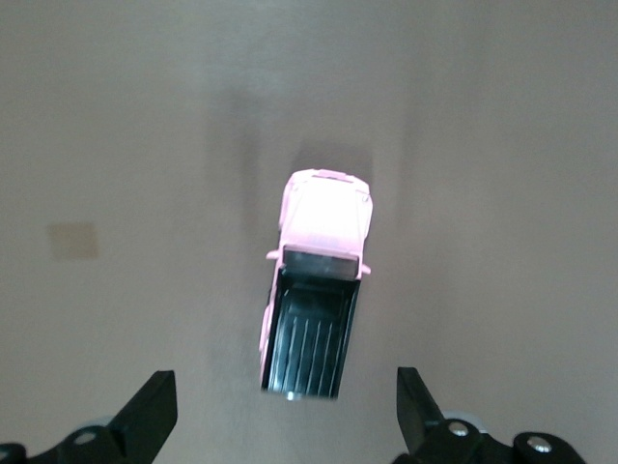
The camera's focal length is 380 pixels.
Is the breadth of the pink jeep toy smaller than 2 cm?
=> nope
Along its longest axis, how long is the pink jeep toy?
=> around 11.6 cm
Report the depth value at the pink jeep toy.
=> around 19.1 cm
